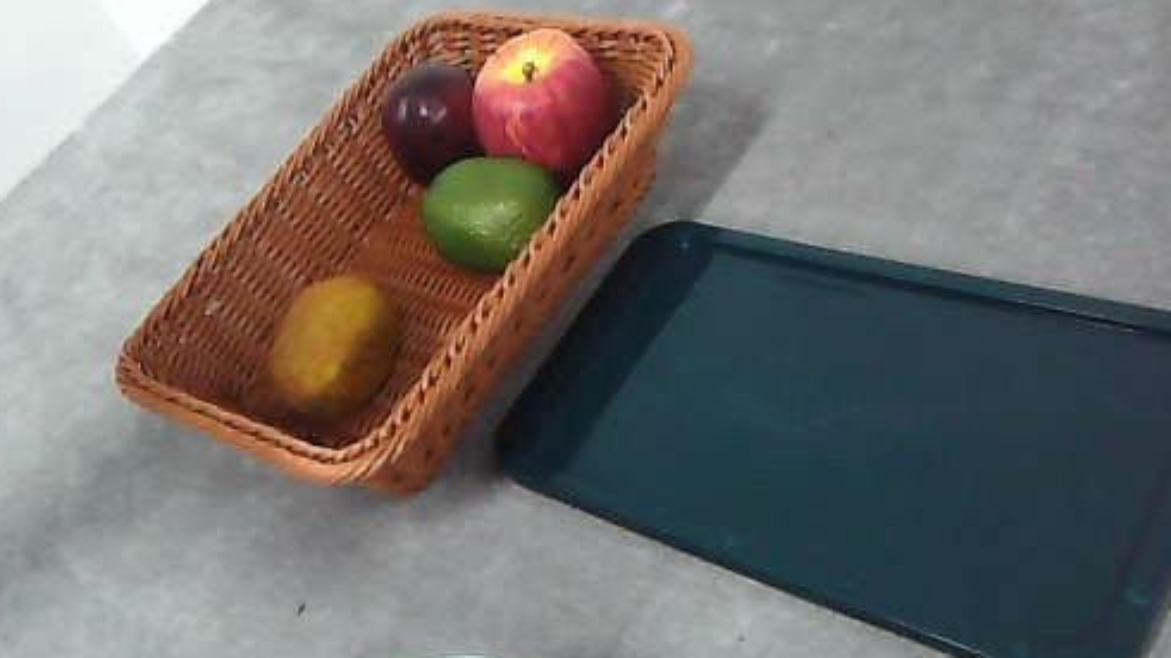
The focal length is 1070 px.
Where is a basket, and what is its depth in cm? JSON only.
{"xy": [394, 225], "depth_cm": 60.7}
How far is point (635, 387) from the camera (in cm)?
48.5
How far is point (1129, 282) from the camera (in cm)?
43.2
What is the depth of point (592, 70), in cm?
52.5
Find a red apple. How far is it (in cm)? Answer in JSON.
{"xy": [542, 98], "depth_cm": 51.8}
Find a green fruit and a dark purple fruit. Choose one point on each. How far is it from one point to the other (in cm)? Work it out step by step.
Green fruit: pixel (485, 210), depth ≈ 51.1 cm
Dark purple fruit: pixel (430, 113), depth ≈ 55.8 cm
Difference across the image ≈ 6.9 cm
Depth difference = 55.8 − 51.1 = 4.7 cm
Total distance = √(difference across the image² + depth difference²) = √(6.9² + 4.7²) = 8.3 cm
